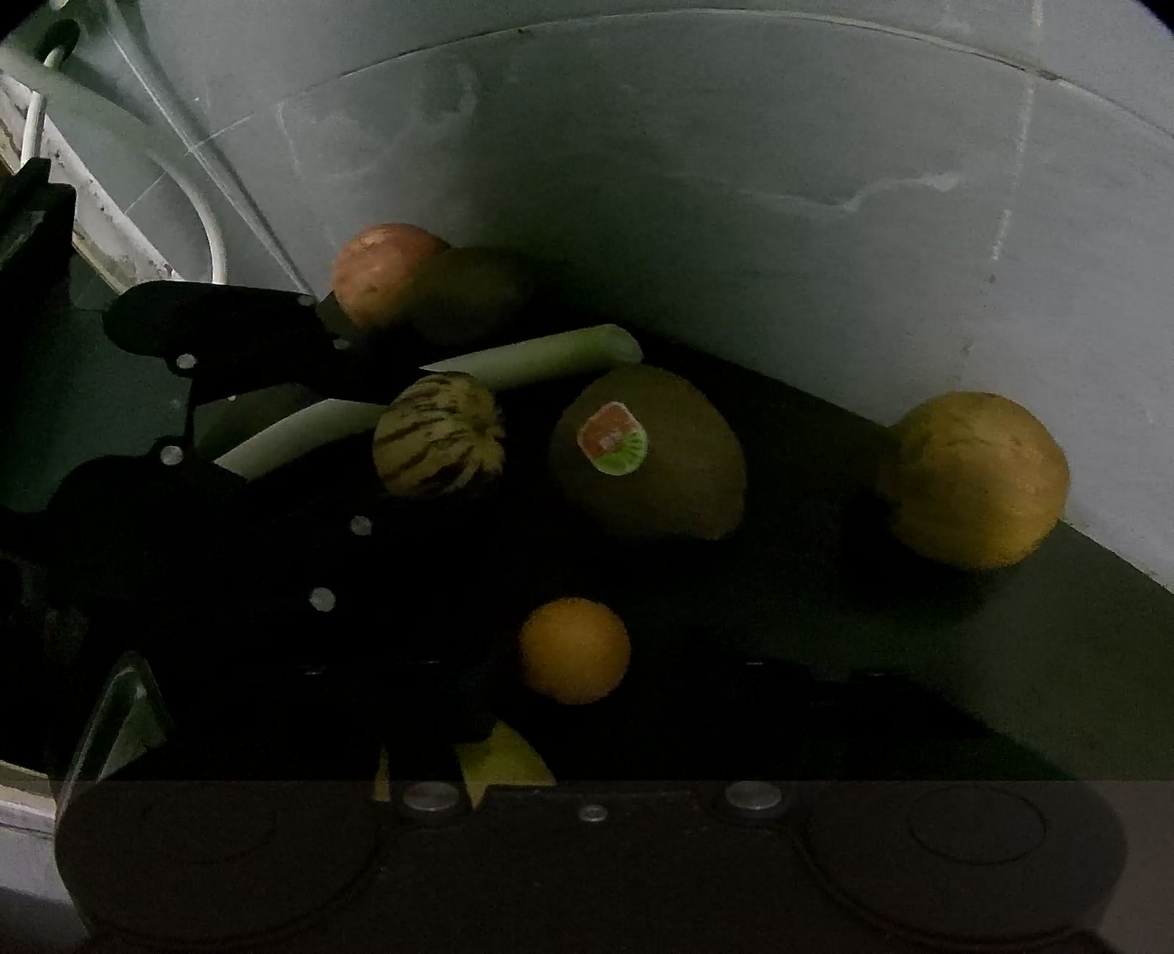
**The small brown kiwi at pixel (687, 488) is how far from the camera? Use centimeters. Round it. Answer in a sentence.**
The range from the camera to the small brown kiwi at pixel (687, 488) is 16 centimeters.

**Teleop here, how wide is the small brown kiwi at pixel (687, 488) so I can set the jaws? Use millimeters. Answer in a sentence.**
The small brown kiwi at pixel (687, 488) has a width of 60 millimeters.

